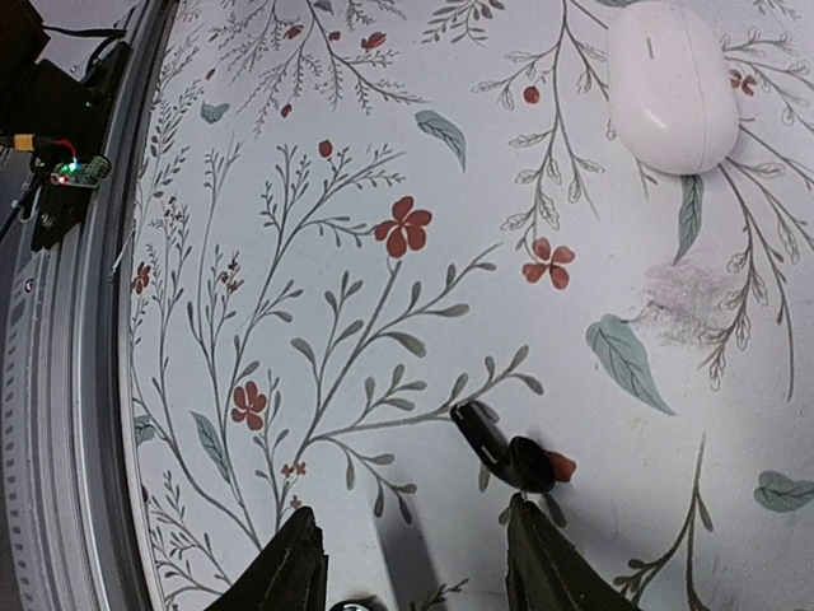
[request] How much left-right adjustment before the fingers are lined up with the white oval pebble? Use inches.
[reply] 2.8 inches to the right.
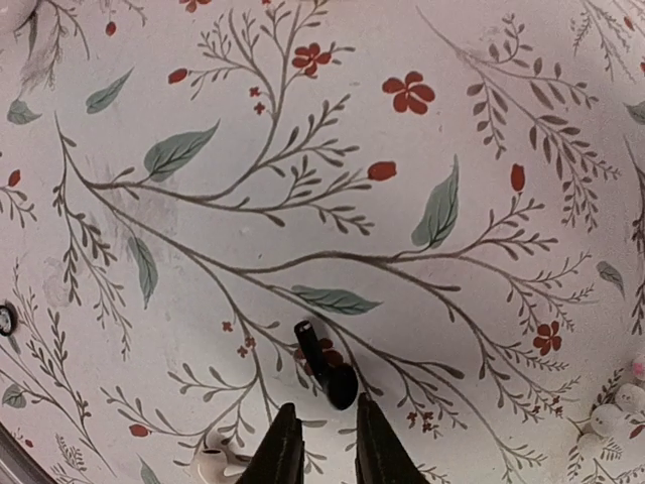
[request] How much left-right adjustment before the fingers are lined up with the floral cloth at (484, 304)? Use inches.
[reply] 2.1 inches to the right.
